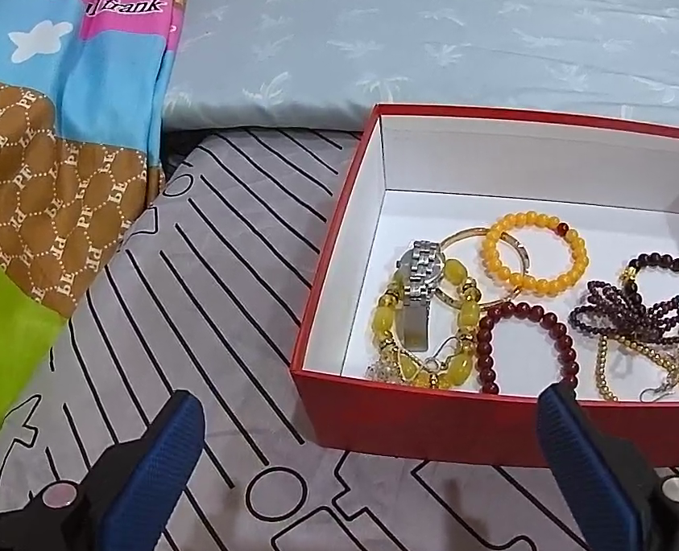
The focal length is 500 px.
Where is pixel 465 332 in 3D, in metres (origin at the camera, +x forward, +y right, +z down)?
(0.232, 0.060, 0.028)

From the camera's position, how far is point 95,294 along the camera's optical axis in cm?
27.9

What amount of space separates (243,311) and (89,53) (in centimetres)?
31.8

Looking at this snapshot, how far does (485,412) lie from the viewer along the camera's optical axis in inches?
6.07

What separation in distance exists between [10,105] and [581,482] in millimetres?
415

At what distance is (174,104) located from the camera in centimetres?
37.1

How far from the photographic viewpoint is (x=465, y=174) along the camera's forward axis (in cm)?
29.9

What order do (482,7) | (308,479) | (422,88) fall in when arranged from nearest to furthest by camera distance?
(308,479), (422,88), (482,7)

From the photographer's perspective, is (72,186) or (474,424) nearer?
(474,424)

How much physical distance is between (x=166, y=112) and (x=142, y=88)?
0.106 feet

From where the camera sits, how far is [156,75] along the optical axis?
15.24 inches

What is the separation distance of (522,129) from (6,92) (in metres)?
0.38

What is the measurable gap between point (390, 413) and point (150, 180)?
29.5 centimetres

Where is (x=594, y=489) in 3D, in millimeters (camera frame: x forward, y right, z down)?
(77, 46, 40)

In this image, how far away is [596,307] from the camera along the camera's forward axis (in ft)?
0.75

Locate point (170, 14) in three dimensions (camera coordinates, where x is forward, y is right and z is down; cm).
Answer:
(45.2, -18.3, -27.5)

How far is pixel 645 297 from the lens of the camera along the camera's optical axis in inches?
9.33

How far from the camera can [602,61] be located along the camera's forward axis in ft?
1.18

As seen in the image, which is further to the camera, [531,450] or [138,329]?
[138,329]

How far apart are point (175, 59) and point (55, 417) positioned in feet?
1.13

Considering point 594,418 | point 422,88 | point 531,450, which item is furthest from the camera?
point 422,88

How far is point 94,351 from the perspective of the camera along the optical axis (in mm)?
250

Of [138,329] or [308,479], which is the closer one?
[308,479]
